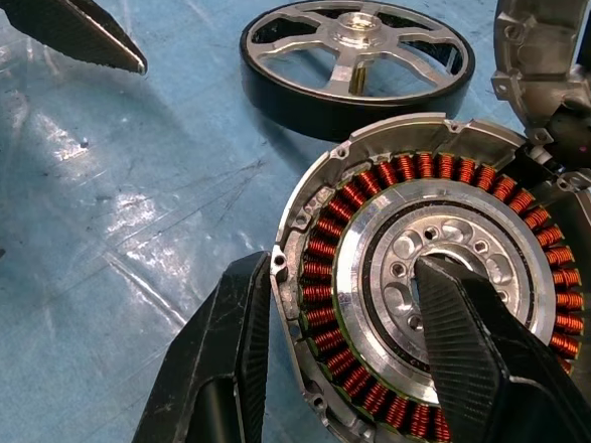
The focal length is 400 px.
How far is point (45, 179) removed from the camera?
0.146 meters

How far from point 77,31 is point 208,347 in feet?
0.412

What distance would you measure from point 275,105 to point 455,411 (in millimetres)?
108

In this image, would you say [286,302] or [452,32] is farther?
[452,32]

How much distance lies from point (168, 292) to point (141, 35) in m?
0.120

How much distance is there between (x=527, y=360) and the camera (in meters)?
0.064

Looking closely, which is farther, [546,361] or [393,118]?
[393,118]

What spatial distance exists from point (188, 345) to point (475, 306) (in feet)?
0.170

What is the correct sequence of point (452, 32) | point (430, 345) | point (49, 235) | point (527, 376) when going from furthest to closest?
point (452, 32) > point (49, 235) > point (430, 345) > point (527, 376)

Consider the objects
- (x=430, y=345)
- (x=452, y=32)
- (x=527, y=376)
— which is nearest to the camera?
(x=527, y=376)

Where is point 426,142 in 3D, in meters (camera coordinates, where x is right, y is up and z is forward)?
(0.040, 0.024, 0.121)

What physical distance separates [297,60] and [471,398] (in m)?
0.151

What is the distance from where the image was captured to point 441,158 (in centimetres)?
11.7

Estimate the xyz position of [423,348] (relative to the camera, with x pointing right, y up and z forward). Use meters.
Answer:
(0.032, -0.032, 0.100)

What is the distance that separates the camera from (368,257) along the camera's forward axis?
0.348 feet

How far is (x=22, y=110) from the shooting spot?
15.9 centimetres

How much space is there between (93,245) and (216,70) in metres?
0.089

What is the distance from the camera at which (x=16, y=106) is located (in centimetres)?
16.0

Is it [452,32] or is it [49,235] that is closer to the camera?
[49,235]

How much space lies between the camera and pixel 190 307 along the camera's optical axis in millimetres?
129

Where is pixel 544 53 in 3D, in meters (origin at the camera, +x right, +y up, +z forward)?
(0.060, 0.041, 0.097)

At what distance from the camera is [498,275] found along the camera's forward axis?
0.348 feet

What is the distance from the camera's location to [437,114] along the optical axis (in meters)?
0.118
